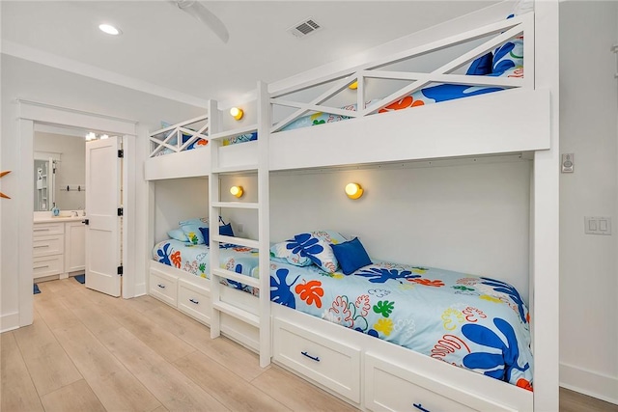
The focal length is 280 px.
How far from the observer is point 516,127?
1176 millimetres

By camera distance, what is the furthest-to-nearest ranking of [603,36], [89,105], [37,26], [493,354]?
[89,105], [37,26], [603,36], [493,354]

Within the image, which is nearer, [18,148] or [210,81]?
[18,148]

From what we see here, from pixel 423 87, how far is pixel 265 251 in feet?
4.77

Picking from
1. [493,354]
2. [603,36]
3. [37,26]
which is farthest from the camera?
[37,26]

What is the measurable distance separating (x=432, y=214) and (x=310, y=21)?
187 centimetres

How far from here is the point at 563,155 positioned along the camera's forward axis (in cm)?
185

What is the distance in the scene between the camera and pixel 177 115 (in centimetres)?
379

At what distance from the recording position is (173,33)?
2430 millimetres

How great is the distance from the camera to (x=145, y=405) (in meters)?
1.67

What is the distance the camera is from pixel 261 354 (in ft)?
6.72

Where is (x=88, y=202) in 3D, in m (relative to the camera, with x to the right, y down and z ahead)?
(-2.89, -0.05, 3.70)

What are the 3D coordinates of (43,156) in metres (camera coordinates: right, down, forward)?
(-4.28, -0.79, 4.55)

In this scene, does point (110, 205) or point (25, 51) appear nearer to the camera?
point (25, 51)

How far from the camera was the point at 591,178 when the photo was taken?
5.86ft

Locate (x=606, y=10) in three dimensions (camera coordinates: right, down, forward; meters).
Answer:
(1.85, -1.22, 1.75)

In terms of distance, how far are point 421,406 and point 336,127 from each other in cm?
156

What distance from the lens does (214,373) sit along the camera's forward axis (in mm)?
1962

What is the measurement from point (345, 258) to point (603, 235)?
1.63 metres

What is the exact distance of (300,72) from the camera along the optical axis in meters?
3.19

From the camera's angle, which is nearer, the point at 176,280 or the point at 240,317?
the point at 240,317

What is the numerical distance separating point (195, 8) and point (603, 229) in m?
2.87

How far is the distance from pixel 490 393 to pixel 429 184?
1.53 meters
